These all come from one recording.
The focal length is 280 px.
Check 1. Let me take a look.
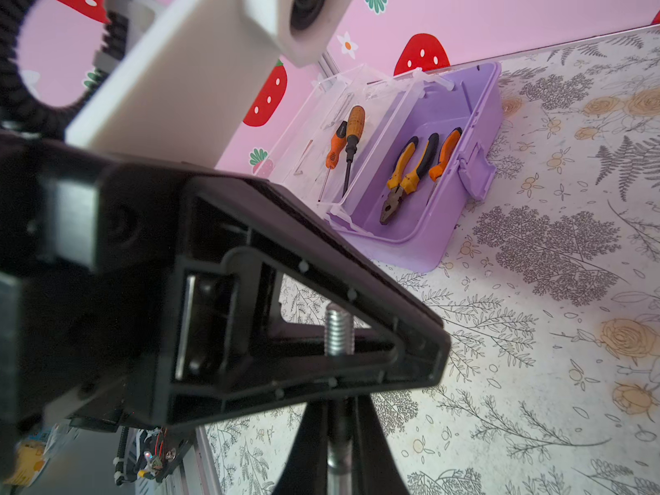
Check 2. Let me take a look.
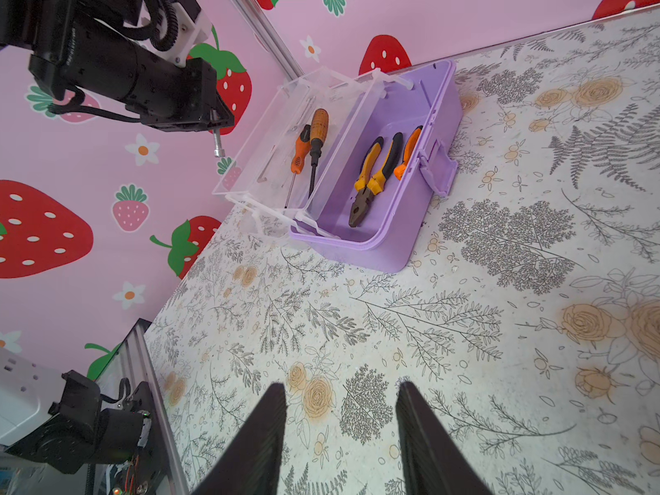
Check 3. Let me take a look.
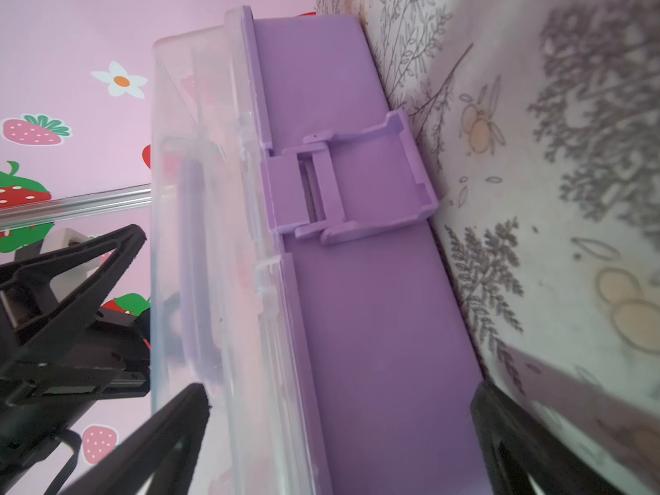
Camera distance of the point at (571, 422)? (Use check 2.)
The picture puts the point at (571, 422) at a depth of 182 millimeters.

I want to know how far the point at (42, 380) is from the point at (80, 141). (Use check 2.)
The distance from the point at (42, 380) to the point at (80, 141) is 428 millimeters.

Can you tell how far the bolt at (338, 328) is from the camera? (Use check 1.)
The bolt at (338, 328) lies at roughly 83 millimeters from the camera.

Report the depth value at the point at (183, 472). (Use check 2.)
The estimated depth of the point at (183, 472) from the camera is 373 millimeters.

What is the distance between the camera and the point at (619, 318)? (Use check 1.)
The scene depth at the point at (619, 318) is 203 millimeters.

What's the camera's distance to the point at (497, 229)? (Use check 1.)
Measured from the camera, the point at (497, 229) is 298 millimeters away.

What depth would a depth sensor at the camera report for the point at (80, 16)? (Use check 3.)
In camera coordinates, the point at (80, 16) has a depth of 325 millimeters.

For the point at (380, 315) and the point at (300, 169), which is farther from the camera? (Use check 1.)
Ranking the point at (380, 315) and the point at (300, 169) by depth, the farther comes out as the point at (300, 169).

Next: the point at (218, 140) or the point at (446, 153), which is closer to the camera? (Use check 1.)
Looking at the point at (218, 140) and the point at (446, 153), what sits nearer the lens is the point at (218, 140).

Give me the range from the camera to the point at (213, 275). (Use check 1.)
The point at (213, 275) appears at a camera distance of 73 millimeters.

